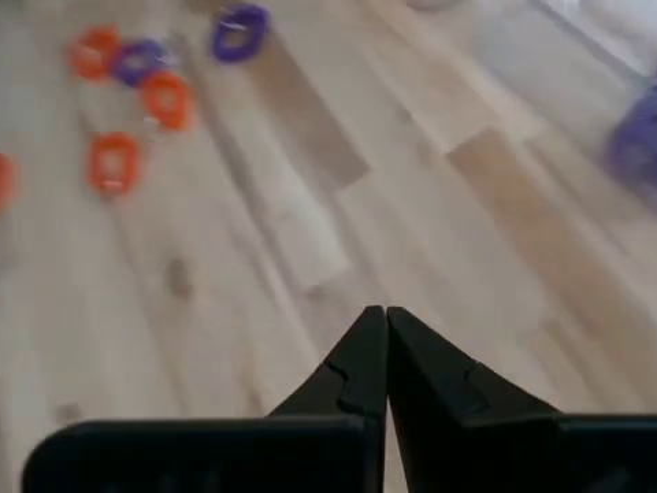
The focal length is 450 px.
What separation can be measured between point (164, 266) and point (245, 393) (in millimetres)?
113

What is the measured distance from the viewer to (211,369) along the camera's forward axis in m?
0.287

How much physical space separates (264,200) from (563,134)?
20.2cm

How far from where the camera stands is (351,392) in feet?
0.211

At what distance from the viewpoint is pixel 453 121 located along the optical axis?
29.7 cm

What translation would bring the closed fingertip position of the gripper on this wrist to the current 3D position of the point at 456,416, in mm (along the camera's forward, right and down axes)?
(-50, 2, 4)

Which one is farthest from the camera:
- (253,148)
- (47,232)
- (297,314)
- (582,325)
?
(47,232)

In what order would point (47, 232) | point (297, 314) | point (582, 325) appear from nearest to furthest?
point (582, 325)
point (297, 314)
point (47, 232)

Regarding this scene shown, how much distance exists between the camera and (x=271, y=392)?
0.888ft

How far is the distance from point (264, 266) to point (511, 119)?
18.9 cm

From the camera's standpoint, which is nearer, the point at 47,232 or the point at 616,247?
the point at 616,247

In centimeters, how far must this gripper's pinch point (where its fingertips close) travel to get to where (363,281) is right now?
17.1

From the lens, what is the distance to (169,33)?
1.363 ft

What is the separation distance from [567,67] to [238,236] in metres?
0.248

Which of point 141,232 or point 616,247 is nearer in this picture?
point 616,247

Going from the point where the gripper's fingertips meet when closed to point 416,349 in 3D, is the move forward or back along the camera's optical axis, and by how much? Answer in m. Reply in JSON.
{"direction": "back", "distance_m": 0.029}

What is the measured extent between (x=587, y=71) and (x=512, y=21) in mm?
67

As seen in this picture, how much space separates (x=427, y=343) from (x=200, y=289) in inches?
9.87

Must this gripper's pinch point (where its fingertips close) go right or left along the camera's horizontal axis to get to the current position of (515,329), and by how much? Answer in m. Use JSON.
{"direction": "right", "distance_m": 0.091}

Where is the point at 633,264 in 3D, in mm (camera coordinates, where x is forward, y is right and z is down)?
(238, 169, 10)

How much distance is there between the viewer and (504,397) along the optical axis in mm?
63

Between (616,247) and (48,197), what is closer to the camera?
(616,247)

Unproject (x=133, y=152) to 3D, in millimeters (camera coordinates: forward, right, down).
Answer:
(372, -160, -77)

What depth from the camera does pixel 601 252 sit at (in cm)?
24.4

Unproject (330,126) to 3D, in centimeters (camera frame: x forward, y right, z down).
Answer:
(32.5, 0.2, -8.7)

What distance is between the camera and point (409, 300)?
26.9 cm

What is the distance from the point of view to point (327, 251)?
292 millimetres
